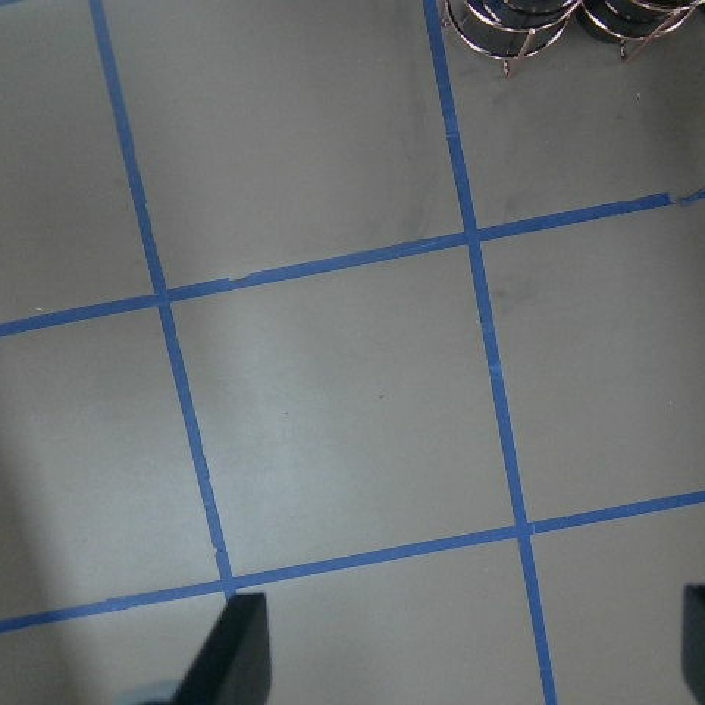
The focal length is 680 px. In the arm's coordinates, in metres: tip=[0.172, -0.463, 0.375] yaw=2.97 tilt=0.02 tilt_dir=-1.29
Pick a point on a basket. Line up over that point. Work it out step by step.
Basket: at (594, 22)
Where the gripper would land: (441, 390)
Gap right in the image ≈ 0.105 m
Gap up in the image ≈ 0.258 m
Image right, in the arm's axes = (cos(yaw), sin(yaw)) = (cos(2.97), sin(2.97)) = (-0.985, 0.171)
Image up, in the arm's axes = (-sin(yaw), cos(yaw)) = (-0.171, -0.985)
Move = gap right × image right + gap up × image up = 0.105 × (-0.985, 0.171) + 0.258 × (-0.171, -0.985) = (-0.148, -0.236) m
Target = tip + move = (0.172, -0.463) + (-0.148, -0.236) = (0.024, -0.699) m
Length of the move = √((-0.148)² + (-0.236)²) = 0.279 m
Lined up already (within 0.02 m)? 0.279 ≥ 0.02, so no
